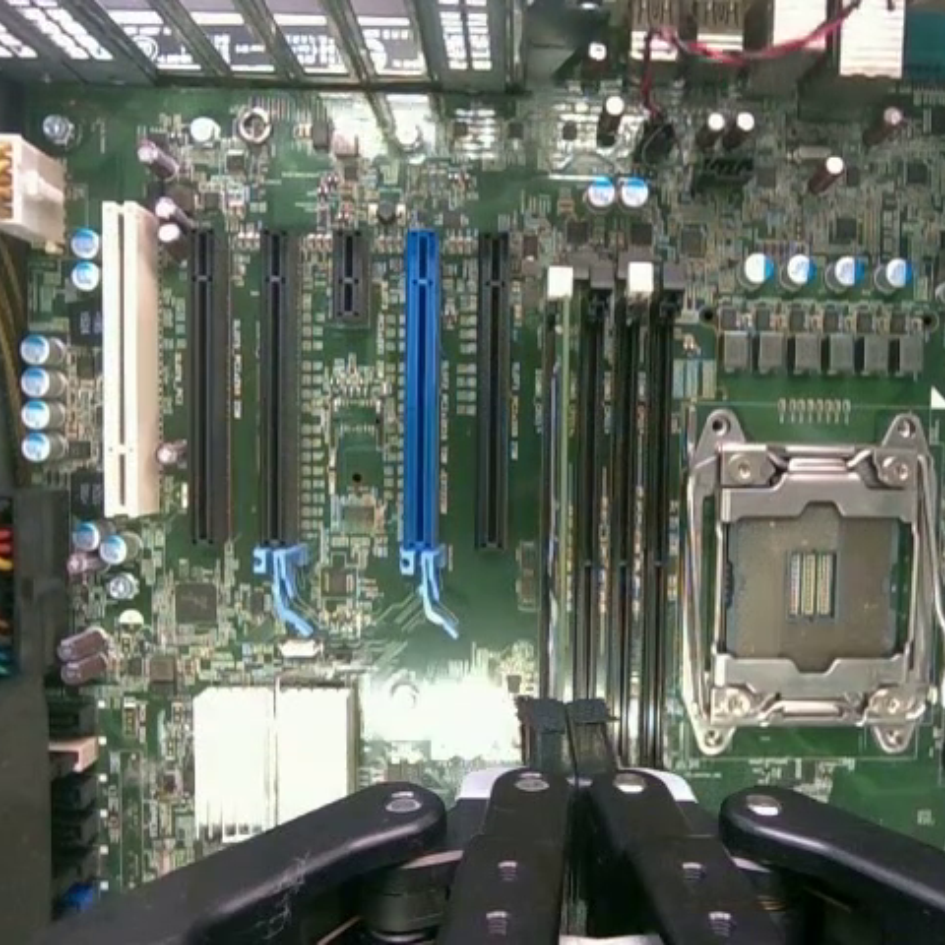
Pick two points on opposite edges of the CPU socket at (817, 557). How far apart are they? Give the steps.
True size ≈ 8.4 cm
Edge pixels: (817, 445), (817, 725)
Size in the image = 725 - 445 = 280 px
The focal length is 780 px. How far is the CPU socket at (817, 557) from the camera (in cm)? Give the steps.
Depth = focal length · true size / size in the image = 780 · 8.4 / 280 = 23.4 cm
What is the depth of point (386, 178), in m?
0.228
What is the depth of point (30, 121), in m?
0.224
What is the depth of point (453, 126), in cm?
22.7
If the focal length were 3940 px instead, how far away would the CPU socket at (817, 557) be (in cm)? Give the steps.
Depth = focal length · true size / size in the image = 3940 · 8.4 / 280 = 118.2 cm
